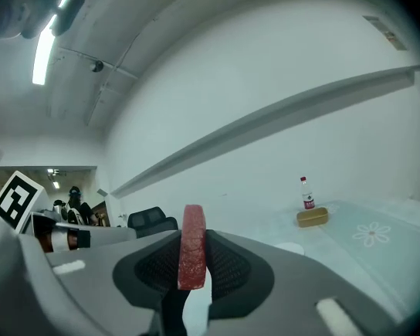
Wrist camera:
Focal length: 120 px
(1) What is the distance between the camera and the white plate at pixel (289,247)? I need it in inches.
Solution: Roughly 14.9 in from the viewpoint.
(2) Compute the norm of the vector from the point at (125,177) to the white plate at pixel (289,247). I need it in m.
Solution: I'd say 2.060 m.
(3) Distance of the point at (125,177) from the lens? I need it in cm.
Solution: Roughly 157.5 cm from the viewpoint.
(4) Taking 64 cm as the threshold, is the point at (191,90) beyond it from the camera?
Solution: yes
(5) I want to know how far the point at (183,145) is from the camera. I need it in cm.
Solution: Roughly 104.9 cm.
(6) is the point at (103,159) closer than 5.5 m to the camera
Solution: yes
